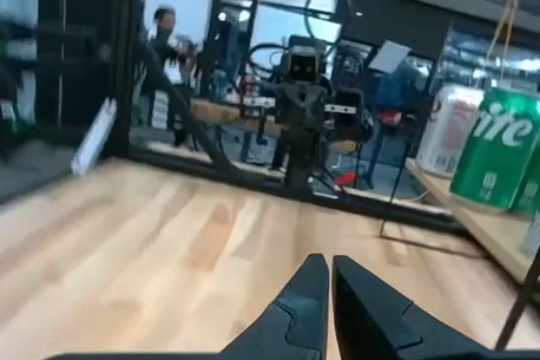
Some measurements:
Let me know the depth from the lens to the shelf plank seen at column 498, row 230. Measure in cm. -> roughly 34.4cm
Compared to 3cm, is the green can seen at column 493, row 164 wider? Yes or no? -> yes
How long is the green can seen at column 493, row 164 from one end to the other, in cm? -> roughly 11.7cm
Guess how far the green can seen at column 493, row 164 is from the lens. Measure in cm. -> roughly 38.1cm
